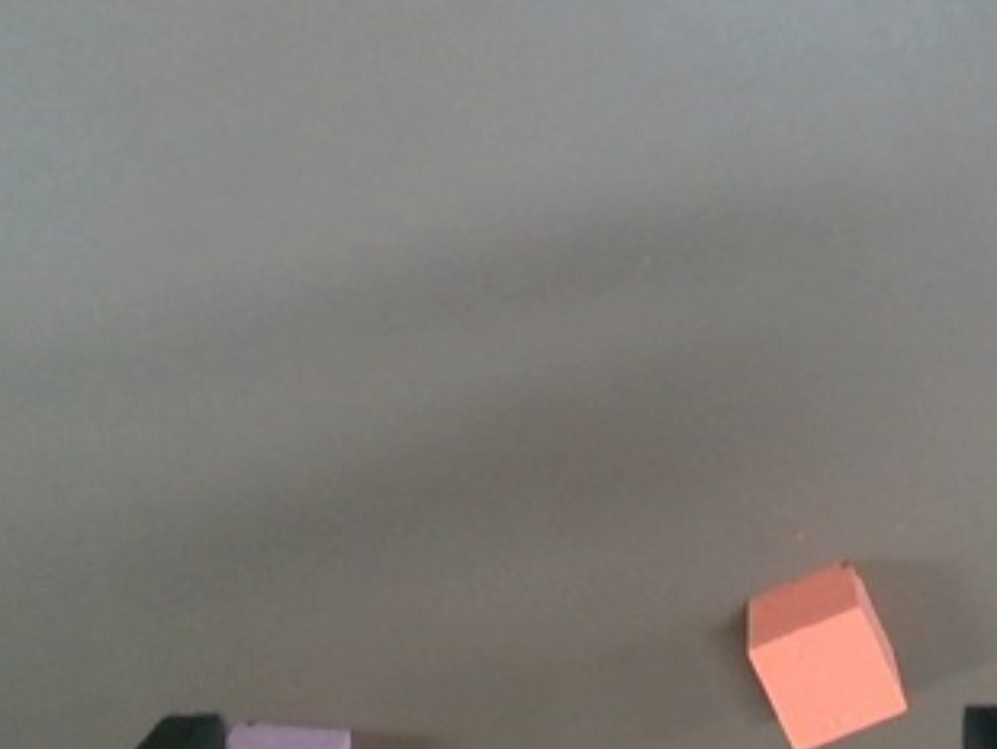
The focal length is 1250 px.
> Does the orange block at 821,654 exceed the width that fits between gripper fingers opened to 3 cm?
Yes
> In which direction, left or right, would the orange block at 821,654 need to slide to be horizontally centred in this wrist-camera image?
Left
